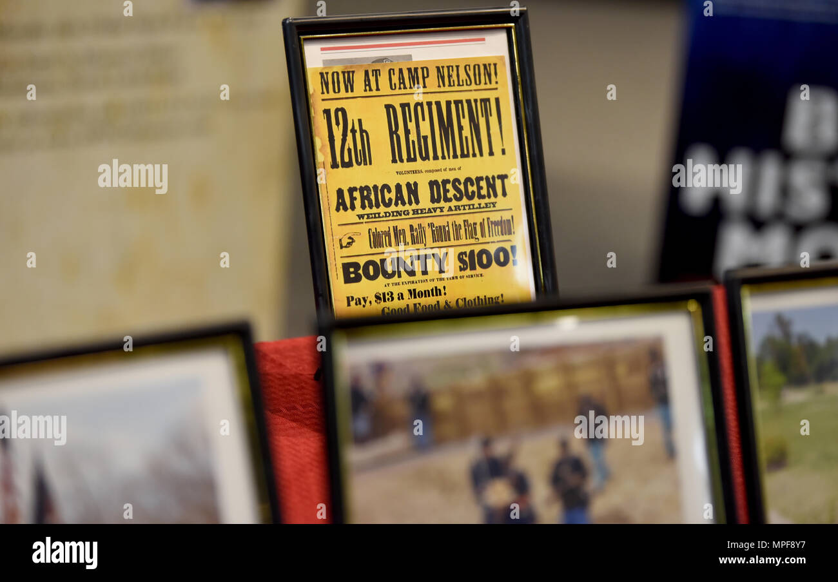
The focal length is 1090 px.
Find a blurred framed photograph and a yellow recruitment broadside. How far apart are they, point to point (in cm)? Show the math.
Blurred framed photograph: pixel (532, 414), depth: about 73.3 cm
Yellow recruitment broadside: pixel (421, 186), depth: about 84.8 cm
Difference in the image plane: about 18.0 cm
Depth difference = 84.8 - 73.3 = 11.5 cm
Total distance = sqrt(difference in the image plane^2 + depth difference^2) = sqrt(18.0^2 + 11.5^2) = 21.4 cm
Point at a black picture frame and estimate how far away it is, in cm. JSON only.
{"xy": [547, 305], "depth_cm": 73.4}
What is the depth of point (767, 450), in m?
0.77
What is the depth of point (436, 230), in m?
0.85
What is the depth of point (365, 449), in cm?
71.7
